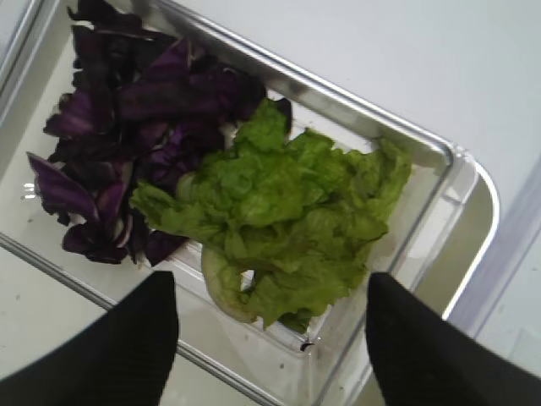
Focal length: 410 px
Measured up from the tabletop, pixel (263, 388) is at 0mm.
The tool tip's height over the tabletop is 106mm.
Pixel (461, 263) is 18mm above the tabletop.
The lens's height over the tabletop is 224mm.
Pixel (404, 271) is 49mm above the tabletop.
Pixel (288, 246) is 31mm above the tabletop.
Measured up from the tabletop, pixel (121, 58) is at 22mm.
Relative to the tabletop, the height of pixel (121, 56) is 22mm.
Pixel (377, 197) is 16mm above the tabletop.
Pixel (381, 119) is 34mm above the tabletop.
